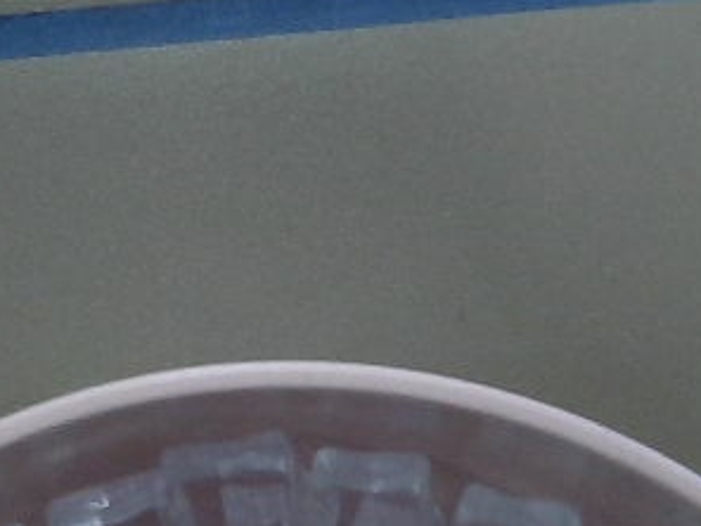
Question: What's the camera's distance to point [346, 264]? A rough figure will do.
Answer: 24 centimeters

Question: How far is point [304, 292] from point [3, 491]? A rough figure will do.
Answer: 9 centimeters

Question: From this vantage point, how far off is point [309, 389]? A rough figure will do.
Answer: 15 centimeters

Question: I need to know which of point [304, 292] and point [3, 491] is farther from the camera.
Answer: Point [304, 292]

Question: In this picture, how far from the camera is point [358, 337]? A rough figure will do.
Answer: 24 centimeters

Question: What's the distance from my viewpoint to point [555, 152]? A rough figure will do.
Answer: 25 centimeters

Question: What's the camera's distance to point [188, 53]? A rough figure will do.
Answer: 24 centimeters

